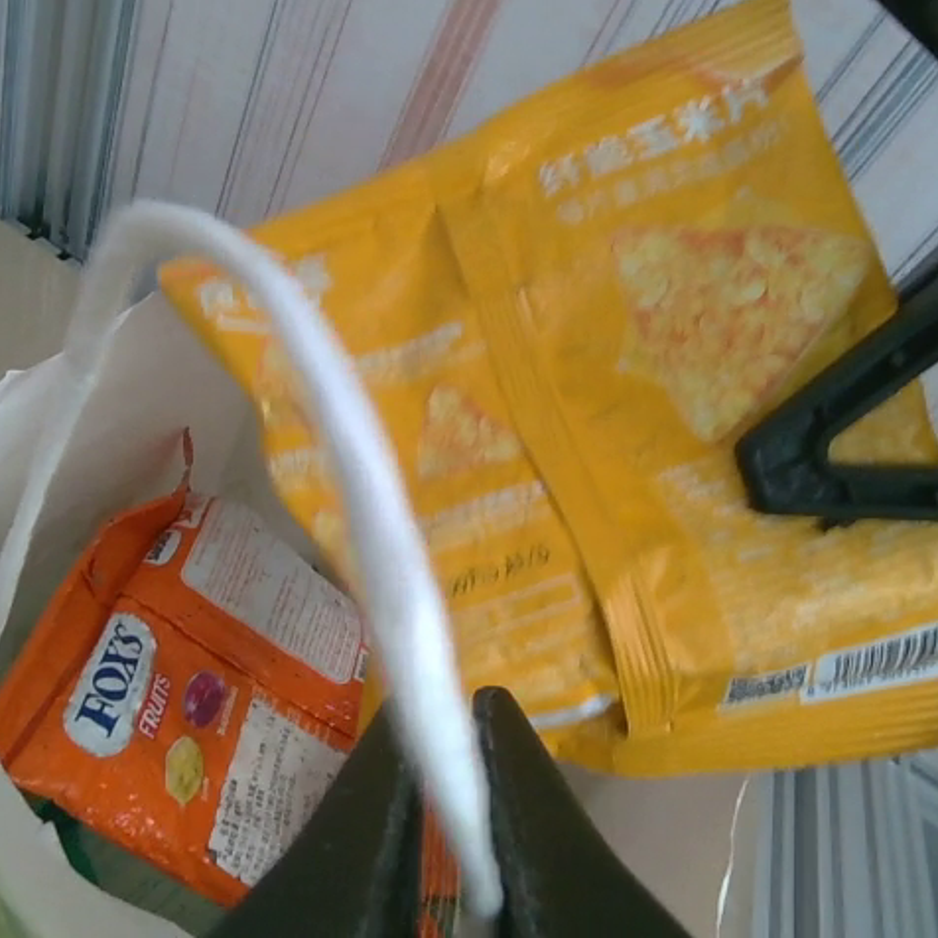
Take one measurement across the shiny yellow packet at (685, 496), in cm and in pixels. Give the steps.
Real size ≈ 14.4 cm
Edge pixels: (516, 106), (800, 762)
Apparent size = √((800 − 516)² + (762 − 106)²) = 715 px
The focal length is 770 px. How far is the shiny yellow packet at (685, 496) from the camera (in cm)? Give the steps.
Distance from the camera = focal length × real size ÷ apparent size = 770 × 14.4 ÷ 715 = 15.5 cm
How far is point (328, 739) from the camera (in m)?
0.220
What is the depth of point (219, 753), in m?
0.192
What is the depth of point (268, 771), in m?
0.200
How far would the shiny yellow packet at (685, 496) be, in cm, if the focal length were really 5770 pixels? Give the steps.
Distance from the camera = focal length × real size ÷ apparent size = 5770 × 14.4 ÷ 715 = 116.2 cm
